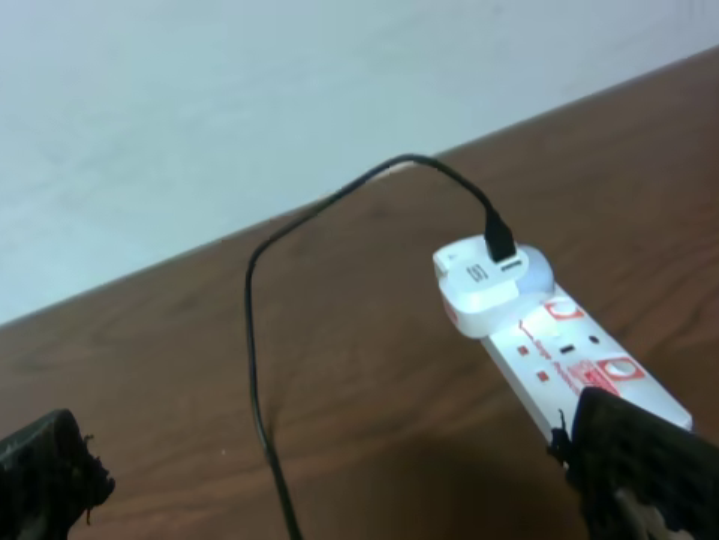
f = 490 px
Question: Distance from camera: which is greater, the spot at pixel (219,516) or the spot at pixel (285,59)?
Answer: the spot at pixel (285,59)

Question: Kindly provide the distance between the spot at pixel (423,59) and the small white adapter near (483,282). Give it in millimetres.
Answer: 327 mm

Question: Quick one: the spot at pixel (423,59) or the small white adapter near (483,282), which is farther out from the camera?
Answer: the spot at pixel (423,59)

